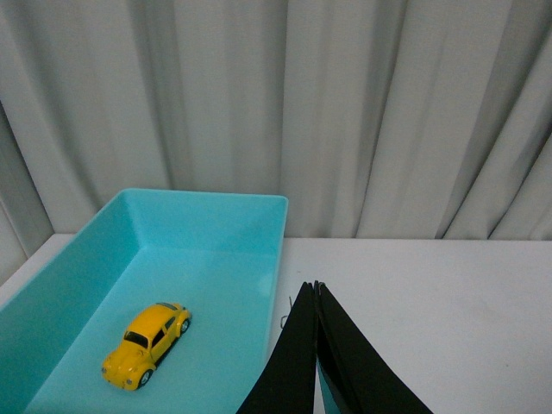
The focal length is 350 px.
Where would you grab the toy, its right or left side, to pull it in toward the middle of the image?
right
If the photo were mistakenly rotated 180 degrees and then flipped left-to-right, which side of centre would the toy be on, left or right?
left
